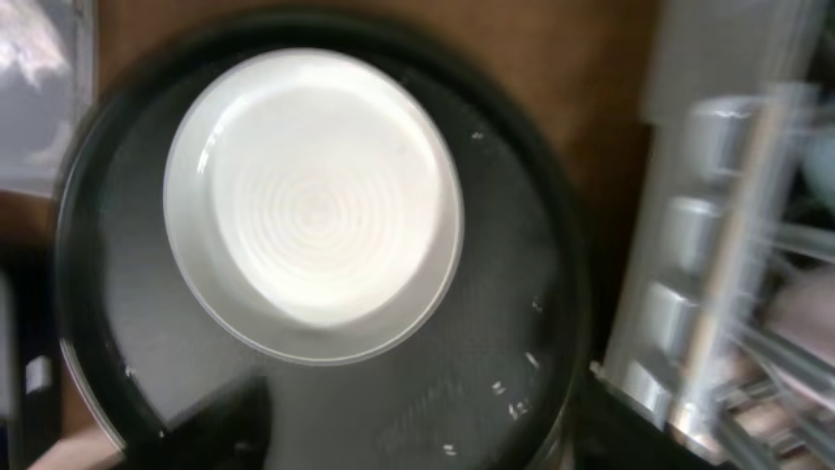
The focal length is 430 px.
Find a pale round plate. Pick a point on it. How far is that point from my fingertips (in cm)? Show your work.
Where the fingertips would meet: at (412, 390), depth: about 9.5 cm
Pale round plate: at (315, 210), depth: about 27.4 cm
Ahead = object depth - fingertip depth = 27.4 - 9.5 = 17.9 cm
Right of the fingertips: about -6.4 cm
Down from the fingertips: about -5.0 cm
Straight-line distance = sqrt(ahead^2 + right^2 + down^2) = sqrt(17.9^2 + (-6.4)^2 + (-5.0)^2) = 19.7 cm
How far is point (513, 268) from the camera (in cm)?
25.9
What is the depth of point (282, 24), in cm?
24.1
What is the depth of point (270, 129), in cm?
26.8
